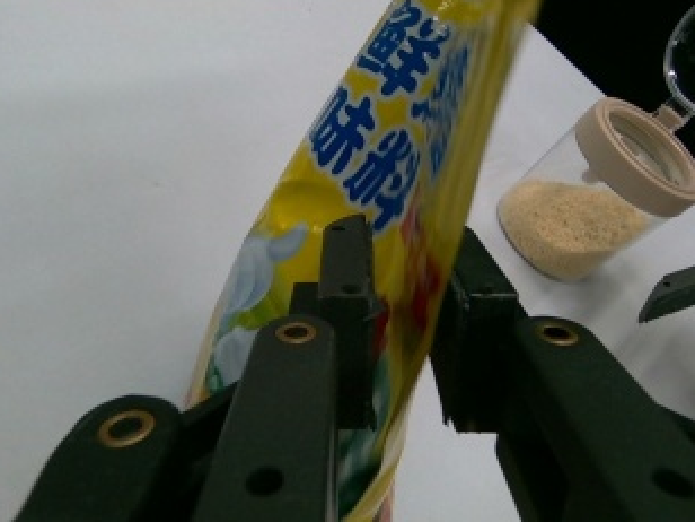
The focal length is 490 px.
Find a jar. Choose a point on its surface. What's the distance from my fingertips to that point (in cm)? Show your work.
Where the fingertips would meet: pixel (389, 259), depth ≈ 11.2 cm
Jar: pixel (614, 179), depth ≈ 26.6 cm
Forward = object depth − fingertip depth = 26.6 − 11.2 = 15.4 cm
Right of the fingertips ≈ 13.7 cm
Down from the fingertips ≈ -4.1 cm
Distance = √(forward² + right² + down²) = √(15.4² + 13.7² + (-4.1)²) = 21.0 cm
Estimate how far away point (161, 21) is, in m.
0.310
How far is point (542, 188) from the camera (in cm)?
30.5
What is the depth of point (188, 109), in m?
0.277
